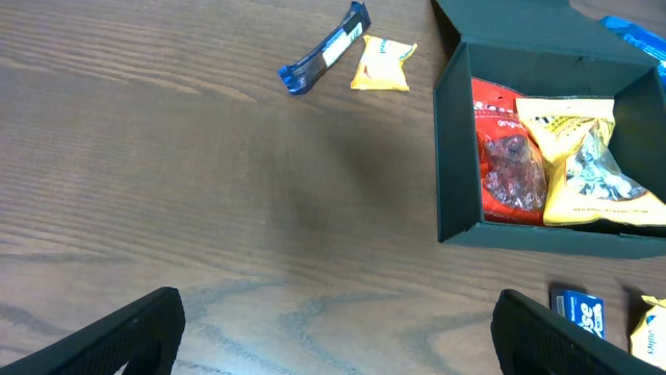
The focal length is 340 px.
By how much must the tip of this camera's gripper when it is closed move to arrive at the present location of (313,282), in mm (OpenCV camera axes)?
(-19, 52, 212)

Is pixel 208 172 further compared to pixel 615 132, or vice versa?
pixel 615 132

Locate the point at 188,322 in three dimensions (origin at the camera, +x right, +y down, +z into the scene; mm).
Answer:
(-126, 115, 288)

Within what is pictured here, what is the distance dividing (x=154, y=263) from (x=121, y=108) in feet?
0.557

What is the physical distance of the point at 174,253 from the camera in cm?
30.6

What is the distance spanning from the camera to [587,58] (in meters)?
0.326

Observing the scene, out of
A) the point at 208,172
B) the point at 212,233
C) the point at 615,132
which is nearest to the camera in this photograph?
the point at 212,233

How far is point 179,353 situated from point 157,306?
0.240 m

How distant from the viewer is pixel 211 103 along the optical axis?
362mm

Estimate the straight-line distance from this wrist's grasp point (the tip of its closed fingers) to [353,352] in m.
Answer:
0.224

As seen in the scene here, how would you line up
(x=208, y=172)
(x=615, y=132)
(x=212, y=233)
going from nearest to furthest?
1. (x=212, y=233)
2. (x=208, y=172)
3. (x=615, y=132)

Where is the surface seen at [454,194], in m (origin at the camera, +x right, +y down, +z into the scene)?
(0.108, 0.006, 0.309)

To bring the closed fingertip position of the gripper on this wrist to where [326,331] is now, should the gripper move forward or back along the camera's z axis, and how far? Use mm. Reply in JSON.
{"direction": "forward", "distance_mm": 199}

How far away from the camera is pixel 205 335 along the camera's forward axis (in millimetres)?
285

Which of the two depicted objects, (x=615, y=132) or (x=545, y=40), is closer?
(x=545, y=40)

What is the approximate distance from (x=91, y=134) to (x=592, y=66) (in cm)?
50.8

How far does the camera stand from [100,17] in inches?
15.32

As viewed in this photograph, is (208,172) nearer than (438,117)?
Yes

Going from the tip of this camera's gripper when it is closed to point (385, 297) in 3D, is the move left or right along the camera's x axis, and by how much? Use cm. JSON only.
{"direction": "right", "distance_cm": 4.6}

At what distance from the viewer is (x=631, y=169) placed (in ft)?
1.086

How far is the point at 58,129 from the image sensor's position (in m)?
0.337

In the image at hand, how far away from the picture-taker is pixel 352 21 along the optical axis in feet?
1.245

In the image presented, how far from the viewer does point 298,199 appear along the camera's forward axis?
0.333 metres

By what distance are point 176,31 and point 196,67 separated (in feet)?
0.188

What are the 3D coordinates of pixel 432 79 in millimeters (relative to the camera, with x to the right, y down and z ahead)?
(113, -127, 396)

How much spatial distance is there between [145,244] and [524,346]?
316 millimetres

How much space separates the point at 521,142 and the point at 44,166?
1.522 feet
